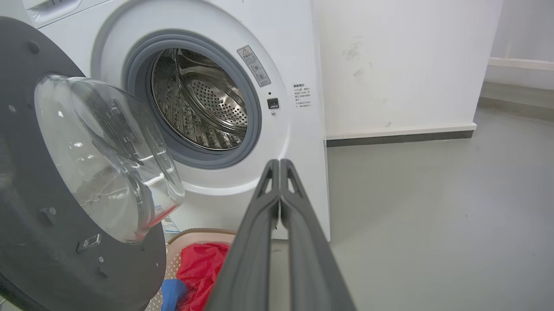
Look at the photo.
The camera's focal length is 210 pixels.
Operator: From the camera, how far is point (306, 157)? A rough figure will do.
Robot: Roughly 483 millimeters.
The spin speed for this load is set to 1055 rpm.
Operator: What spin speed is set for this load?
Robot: 1055 rpm
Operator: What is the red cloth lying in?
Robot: The red cloth is lying in a basket on the floor.
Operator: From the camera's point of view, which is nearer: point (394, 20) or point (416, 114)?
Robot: Point (394, 20).
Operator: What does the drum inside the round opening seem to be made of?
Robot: It seems to be made of shiny metal.
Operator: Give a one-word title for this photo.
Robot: Laundry
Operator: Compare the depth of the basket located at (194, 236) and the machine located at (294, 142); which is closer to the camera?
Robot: The machine.
